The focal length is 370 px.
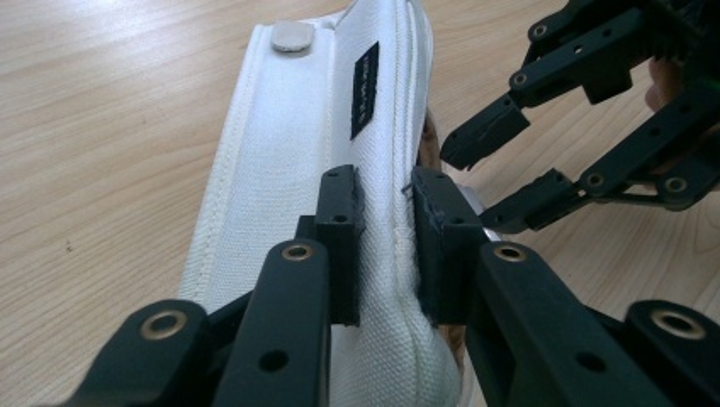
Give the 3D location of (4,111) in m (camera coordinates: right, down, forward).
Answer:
(-0.192, -0.050, 0.198)

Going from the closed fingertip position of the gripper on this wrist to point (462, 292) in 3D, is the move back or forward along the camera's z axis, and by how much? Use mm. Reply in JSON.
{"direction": "back", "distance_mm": 26}

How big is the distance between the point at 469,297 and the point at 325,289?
0.037 metres

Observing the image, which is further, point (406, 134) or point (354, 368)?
point (406, 134)

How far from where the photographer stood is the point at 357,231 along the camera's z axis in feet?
0.301

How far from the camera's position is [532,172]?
0.226 metres

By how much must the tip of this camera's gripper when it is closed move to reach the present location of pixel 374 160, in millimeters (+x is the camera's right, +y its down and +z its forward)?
(-5, -16, 9)

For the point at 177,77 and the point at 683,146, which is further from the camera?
the point at 177,77

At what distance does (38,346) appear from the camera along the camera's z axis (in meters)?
0.143

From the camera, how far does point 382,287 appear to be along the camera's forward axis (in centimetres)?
9.3

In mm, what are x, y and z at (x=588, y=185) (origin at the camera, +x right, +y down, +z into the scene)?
(82, -7, 132)

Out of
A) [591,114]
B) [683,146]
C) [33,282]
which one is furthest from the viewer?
[591,114]

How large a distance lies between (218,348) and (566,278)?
0.600 feet

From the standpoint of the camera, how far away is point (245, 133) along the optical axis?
19.7 centimetres

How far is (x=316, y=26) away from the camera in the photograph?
0.768ft

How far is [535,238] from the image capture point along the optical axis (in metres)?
0.201

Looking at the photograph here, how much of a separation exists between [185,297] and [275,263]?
0.323 ft

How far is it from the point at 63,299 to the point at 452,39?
29.2 cm

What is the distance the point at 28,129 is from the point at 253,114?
0.118 metres

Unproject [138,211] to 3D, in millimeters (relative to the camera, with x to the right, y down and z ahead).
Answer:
(-108, 3, 178)

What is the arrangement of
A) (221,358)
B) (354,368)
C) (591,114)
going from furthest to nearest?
(591,114), (354,368), (221,358)

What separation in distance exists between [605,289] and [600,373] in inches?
6.86

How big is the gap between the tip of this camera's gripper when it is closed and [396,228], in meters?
0.010

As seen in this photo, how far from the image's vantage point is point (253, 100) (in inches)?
8.18

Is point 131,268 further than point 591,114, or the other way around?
point 591,114

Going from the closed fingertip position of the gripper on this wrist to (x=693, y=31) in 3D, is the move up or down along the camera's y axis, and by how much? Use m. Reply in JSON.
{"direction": "up", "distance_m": 0.059}

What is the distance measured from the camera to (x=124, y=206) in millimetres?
179
